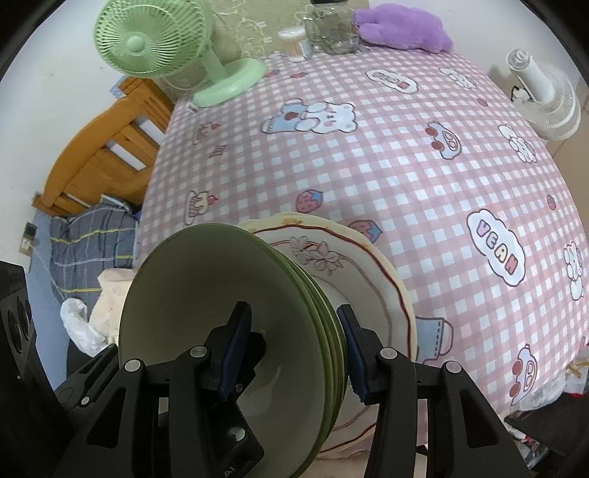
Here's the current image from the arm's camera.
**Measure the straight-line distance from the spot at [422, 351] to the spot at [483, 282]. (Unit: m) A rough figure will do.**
~0.09 m

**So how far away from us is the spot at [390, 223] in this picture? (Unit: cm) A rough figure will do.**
~21 cm

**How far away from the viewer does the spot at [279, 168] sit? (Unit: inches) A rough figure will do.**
~10 in

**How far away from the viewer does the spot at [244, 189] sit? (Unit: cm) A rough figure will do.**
~26 cm

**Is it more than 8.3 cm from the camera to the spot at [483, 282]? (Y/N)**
Y

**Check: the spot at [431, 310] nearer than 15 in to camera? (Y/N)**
Y

